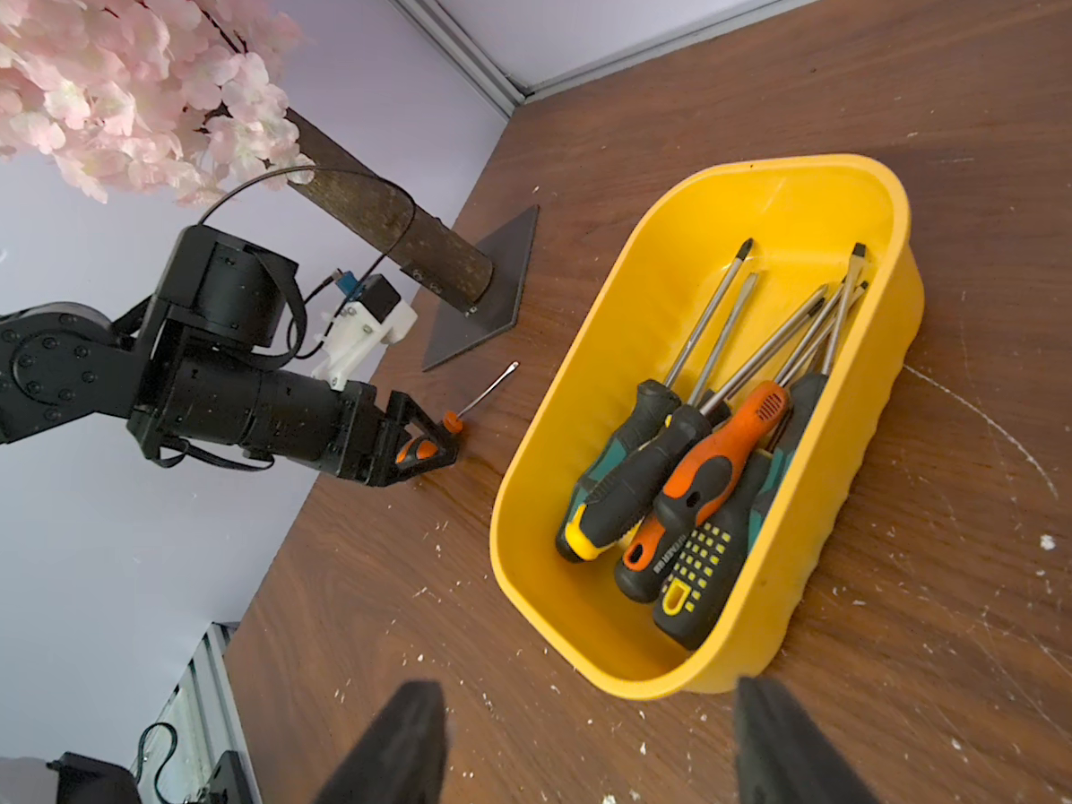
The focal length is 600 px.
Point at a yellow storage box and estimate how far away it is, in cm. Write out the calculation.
Pixel: (813, 206)
Edges: (570, 351), (854, 476)
Apparent size = sqrt((854 - 570)^2 + (476 - 351)^2) = 310 px
Real size: about 16.7 cm
Distance = focal length * real size / apparent size = 600 * 16.7 / 310 = 32.3 cm
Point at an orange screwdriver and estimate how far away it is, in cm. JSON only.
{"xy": [424, 449], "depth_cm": 51.2}
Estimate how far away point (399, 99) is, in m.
0.753
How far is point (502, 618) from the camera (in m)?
0.400
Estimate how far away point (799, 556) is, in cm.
24.7
